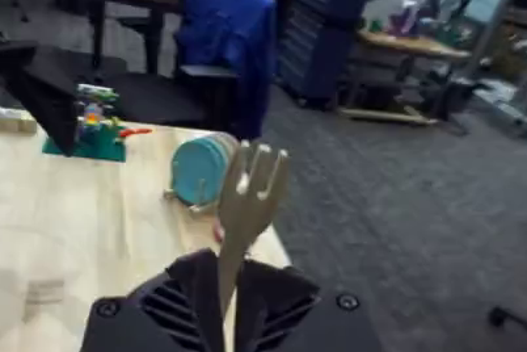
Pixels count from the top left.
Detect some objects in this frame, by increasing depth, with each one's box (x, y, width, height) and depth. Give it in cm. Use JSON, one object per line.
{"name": "teal plate", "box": [172, 138, 55, 67], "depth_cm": 85.3}
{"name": "green toy baseplate", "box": [42, 125, 84, 38], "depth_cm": 100.1}
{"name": "wooden workbench", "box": [340, 29, 131, 97], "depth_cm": 391.8}

